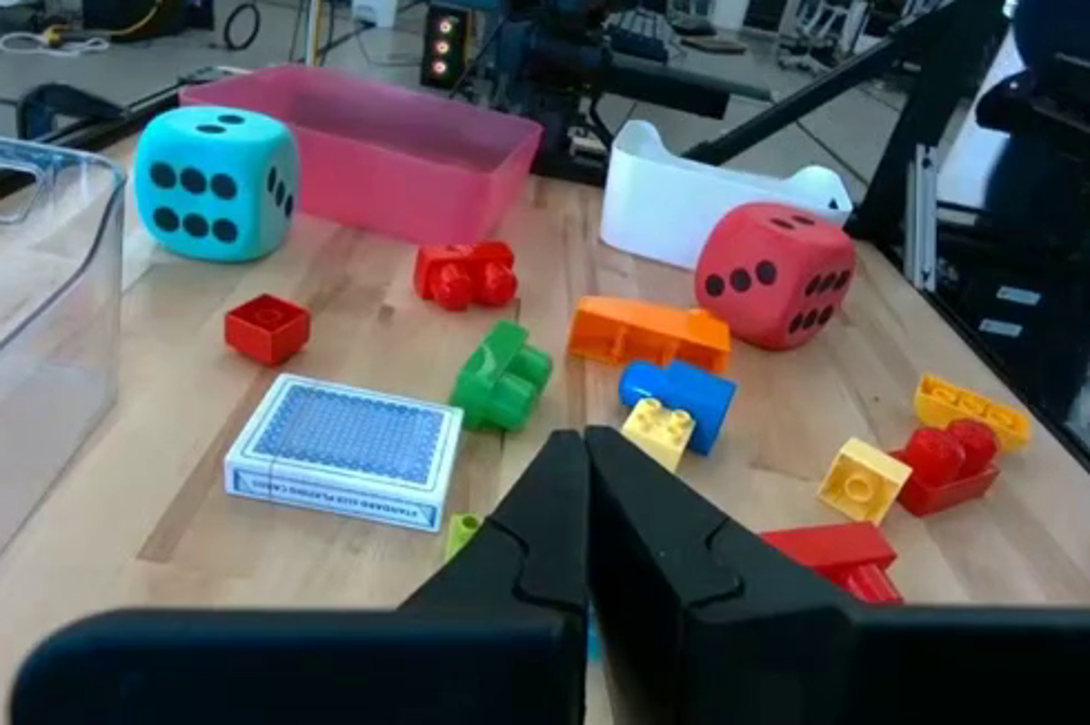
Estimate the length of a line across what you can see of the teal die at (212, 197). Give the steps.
Actual size ≈ 10.3 cm
Edges: (205, 259), (224, 107)
Apparent size = √((224 - 205)² + (259 - 107)²) = 153 px
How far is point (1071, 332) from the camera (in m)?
0.787
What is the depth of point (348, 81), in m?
0.691
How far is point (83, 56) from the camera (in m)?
3.855
